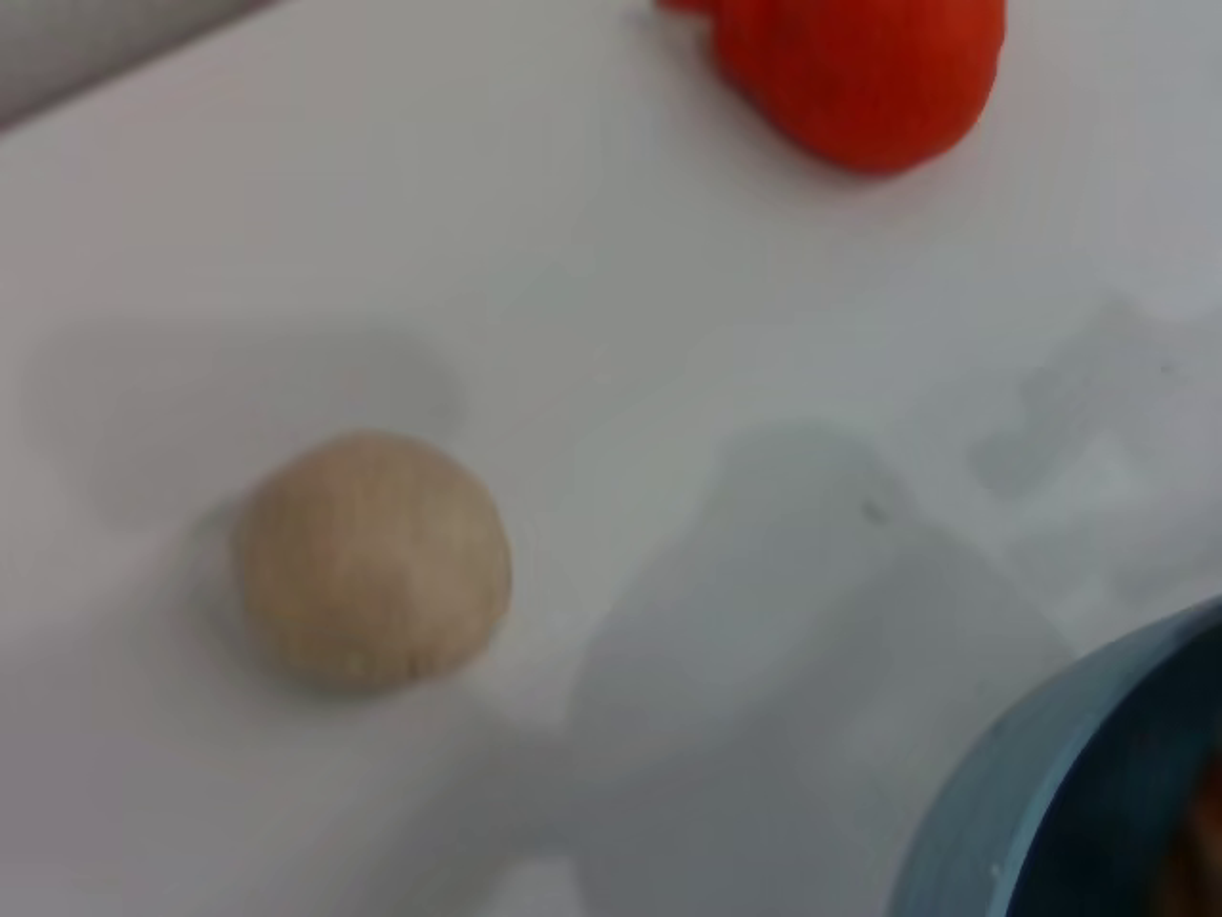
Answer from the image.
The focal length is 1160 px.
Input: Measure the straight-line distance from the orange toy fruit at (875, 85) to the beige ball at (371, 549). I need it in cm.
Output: Approx. 19 centimeters
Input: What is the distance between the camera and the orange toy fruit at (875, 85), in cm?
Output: Approx. 33 centimeters
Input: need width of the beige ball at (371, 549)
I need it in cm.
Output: Approx. 6 centimeters
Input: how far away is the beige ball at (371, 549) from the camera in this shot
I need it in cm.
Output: Approx. 25 centimeters
